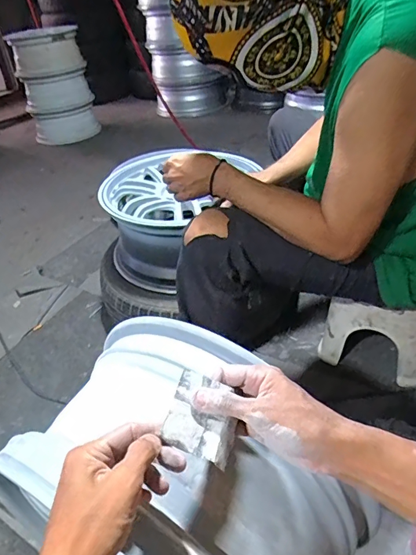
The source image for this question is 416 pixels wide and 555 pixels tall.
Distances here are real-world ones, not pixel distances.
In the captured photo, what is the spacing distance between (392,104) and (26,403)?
3.131 feet

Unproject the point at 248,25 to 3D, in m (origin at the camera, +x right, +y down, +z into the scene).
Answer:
(0.054, -0.337, 0.572)

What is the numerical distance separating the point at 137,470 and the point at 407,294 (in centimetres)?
63.6

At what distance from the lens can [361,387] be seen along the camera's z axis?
935 millimetres

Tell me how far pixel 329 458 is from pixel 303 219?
38.7 cm

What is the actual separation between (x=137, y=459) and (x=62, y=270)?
3.982 ft

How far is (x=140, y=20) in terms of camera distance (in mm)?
2363

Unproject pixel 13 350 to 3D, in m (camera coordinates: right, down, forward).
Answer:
(-0.527, 0.197, 1.156)

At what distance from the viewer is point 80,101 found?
7.592 ft

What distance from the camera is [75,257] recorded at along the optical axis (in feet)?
4.97

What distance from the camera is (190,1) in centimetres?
57.2

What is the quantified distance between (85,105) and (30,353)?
1.68 m

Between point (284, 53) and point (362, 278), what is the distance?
389 mm

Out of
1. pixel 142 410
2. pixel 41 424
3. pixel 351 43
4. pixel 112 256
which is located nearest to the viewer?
pixel 142 410

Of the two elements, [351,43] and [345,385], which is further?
[345,385]

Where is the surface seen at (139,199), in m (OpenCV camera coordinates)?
(-0.168, -0.192, 1.054)

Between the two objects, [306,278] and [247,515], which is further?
[306,278]

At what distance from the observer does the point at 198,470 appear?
414 mm

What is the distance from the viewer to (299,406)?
36.2 cm

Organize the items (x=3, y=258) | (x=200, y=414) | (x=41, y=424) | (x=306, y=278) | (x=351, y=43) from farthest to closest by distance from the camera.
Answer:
1. (x=3, y=258)
2. (x=41, y=424)
3. (x=306, y=278)
4. (x=351, y=43)
5. (x=200, y=414)

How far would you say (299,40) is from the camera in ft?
1.97

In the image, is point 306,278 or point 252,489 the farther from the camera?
point 306,278

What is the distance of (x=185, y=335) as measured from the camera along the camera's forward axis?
511mm
